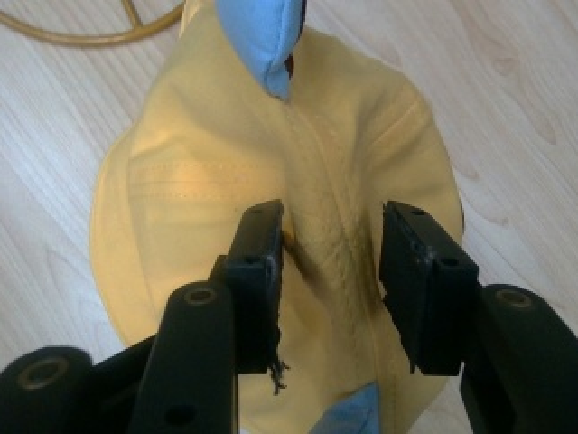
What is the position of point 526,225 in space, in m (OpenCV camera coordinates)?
(0.149, 0.005, 0.242)

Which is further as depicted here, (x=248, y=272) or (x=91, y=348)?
(x=91, y=348)

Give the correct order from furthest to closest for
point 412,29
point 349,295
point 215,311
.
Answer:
point 412,29
point 349,295
point 215,311

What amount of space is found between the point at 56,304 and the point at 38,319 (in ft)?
0.038

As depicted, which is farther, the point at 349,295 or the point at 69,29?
the point at 69,29

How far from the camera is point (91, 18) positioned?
0.215m

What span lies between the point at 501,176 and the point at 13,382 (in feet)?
0.845

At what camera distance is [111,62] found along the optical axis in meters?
0.216

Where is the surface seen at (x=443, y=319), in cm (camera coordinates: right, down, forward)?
(3.0, 2.0, 7.6)

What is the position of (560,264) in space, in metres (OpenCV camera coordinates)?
(0.172, 0.030, 0.244)

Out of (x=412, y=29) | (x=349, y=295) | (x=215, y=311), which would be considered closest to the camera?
(x=215, y=311)

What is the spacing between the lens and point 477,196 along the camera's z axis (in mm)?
239

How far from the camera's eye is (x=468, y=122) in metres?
0.240

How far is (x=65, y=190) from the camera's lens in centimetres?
21.0

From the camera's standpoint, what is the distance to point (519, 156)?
24.4cm

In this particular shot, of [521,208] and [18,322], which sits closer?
[18,322]

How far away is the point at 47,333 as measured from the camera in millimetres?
206

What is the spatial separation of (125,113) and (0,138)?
0.213 ft

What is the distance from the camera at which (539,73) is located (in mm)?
247

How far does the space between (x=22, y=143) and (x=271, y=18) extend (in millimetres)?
199

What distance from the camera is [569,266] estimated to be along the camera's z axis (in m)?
0.245

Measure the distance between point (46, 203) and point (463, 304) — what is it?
21.2 centimetres
